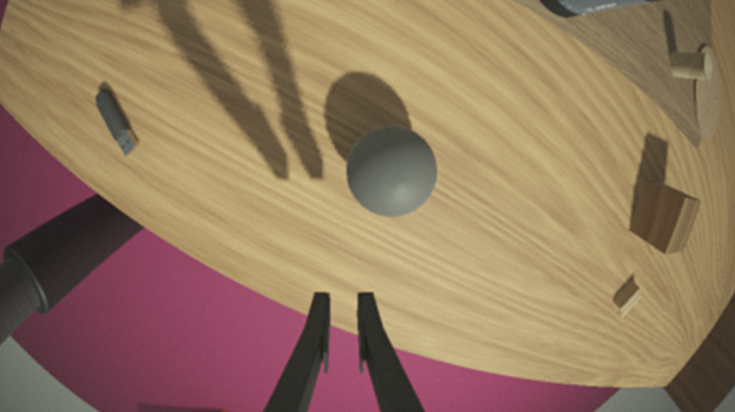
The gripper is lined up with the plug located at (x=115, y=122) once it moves 139 millimetres to the left and 78 millimetres up.
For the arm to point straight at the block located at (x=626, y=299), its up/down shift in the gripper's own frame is 85 millimetres down.
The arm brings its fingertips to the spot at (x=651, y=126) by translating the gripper 256 millimetres to the right, 86 millimetres up and 54 millimetres forward.
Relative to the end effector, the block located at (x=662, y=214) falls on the right.
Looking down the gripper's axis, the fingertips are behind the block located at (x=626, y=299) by 45 millimetres.
